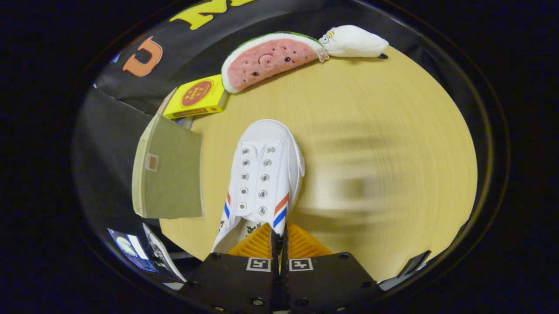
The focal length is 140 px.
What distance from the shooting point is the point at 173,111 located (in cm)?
31.0

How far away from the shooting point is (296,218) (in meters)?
0.213

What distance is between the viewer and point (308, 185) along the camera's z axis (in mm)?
222

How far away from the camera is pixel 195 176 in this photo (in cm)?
30.1

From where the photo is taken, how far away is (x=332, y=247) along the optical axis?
6.96 inches

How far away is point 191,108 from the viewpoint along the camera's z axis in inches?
12.29

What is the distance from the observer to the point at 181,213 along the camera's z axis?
9.24 inches
